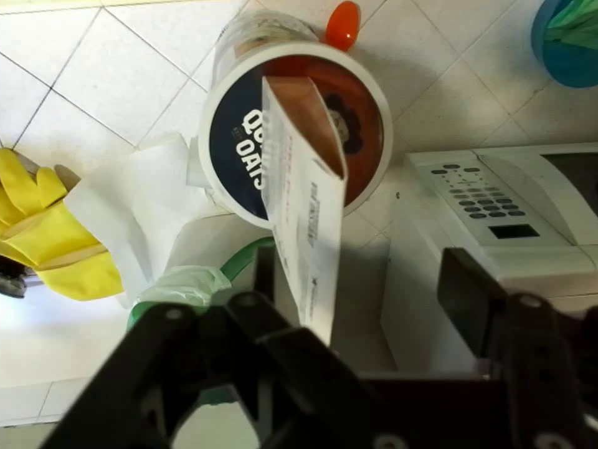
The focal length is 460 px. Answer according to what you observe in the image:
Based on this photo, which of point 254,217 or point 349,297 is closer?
point 254,217

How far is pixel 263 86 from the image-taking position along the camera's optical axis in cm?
27.8

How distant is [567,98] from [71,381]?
802 millimetres

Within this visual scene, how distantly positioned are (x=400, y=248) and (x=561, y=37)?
0.971 feet

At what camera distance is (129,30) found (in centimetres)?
47.0

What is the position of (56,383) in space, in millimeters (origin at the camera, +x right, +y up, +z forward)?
(-380, -250, 696)

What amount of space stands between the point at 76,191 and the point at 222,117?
0.297 metres

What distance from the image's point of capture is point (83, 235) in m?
0.551

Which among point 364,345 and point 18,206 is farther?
point 364,345

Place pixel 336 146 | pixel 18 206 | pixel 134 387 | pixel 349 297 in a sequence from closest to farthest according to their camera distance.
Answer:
pixel 134 387, pixel 336 146, pixel 18 206, pixel 349 297

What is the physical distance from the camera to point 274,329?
0.106 metres

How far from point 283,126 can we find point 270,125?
45mm

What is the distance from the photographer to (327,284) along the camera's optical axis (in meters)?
0.178

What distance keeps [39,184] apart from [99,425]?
511mm

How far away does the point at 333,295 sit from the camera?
0.177 m

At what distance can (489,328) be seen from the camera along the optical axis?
134 mm

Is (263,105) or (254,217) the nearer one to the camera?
(263,105)

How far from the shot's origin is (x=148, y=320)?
0.111 metres

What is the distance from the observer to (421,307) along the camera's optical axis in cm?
52.8

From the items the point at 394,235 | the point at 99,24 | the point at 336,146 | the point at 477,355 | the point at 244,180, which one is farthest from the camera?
the point at 394,235

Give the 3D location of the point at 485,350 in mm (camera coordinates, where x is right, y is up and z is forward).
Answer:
(54, -37, 137)

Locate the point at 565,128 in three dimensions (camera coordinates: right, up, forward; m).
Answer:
(0.335, 0.121, 0.597)

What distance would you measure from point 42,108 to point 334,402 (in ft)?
1.766
